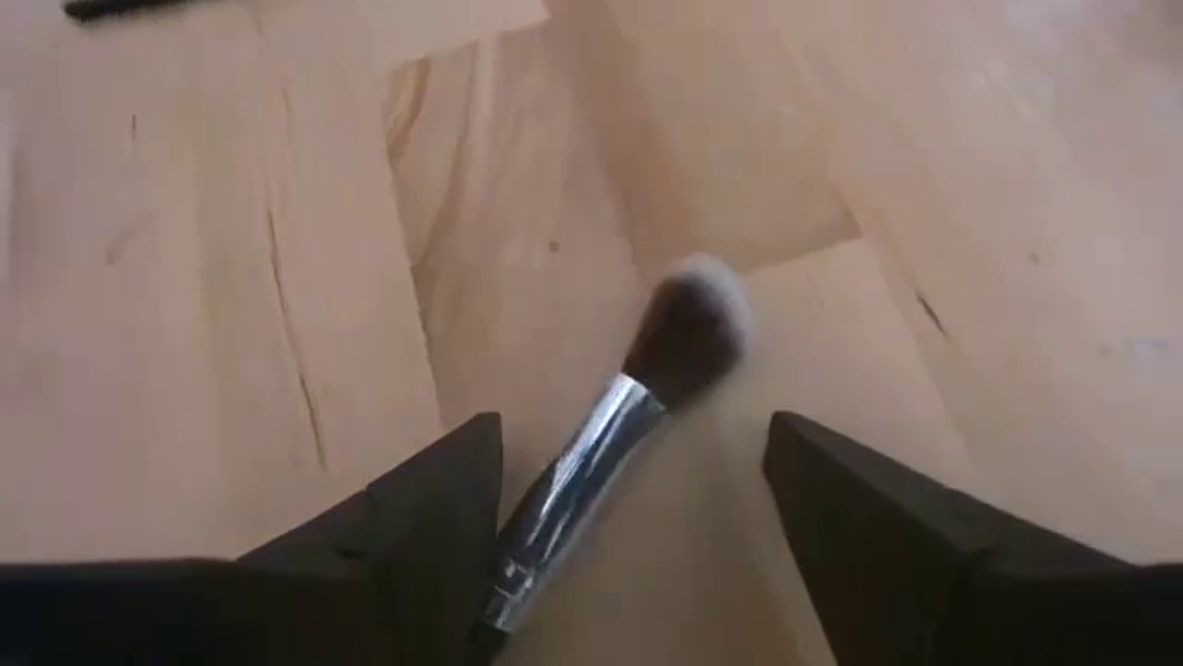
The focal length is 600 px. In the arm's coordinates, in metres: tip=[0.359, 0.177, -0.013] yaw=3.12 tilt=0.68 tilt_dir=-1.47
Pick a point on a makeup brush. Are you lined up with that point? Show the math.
Makeup brush: pixel (692, 339)
Going straight down, the gripper lands at: (644, 438)
Error right in the picture ≈ 0.010 m
Error up in the picture ≈ 0.017 m
Picture right, in the arm's axes = (cos(yaw), sin(yaw)) = (cos(3.12), sin(3.12)) = (-1.000, 0.022)
Picture up, in the arm's axes = (-sin(yaw), cos(yaw)) = (-0.022, -1.000)
Move = error right × picture right + error up × picture up = 0.010 × (-1.000, 0.022) + 0.017 × (-0.022, -1.000) = (-0.010, -0.017) m
Target = tip + move = (0.359, 0.177) + (-0.010, -0.017) = (0.349, 0.160) m
Length of the move = √((-0.010)² + (-0.017)²) = 0.01972 m
Lined up (within 0.02 m)? 0.01972 < 0.02, so yes
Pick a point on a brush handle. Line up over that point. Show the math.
Brush handle: pixel (557, 507)
Going straight down, the gripper lands at: (644, 438)
Error right in the picture ≈ -0.014 m
Error up in the picture ≈ -0.013 m
Picture right, in the arm's axes = (cos(yaw), sin(yaw)) = (cos(3.12), sin(3.12)) = (-1.000, 0.022)
Picture up, in the arm's axes = (-sin(yaw), cos(yaw)) = (-0.022, -1.000)
Move = error right × picture right + error up × picture up = -0.014 × (-1.000, 0.022) + (-0.013) × (-0.022, -1.000) = (0.014, 0.013) m
Target = tip + move = (0.359, 0.177) + (0.014, 0.013) = (0.373, 0.190) m
Length of the move = √(0.014² + 0.013²) = 0.019 m
Lined up to begin with (within 0.02 m)? 0.019 < 0.02, so yes
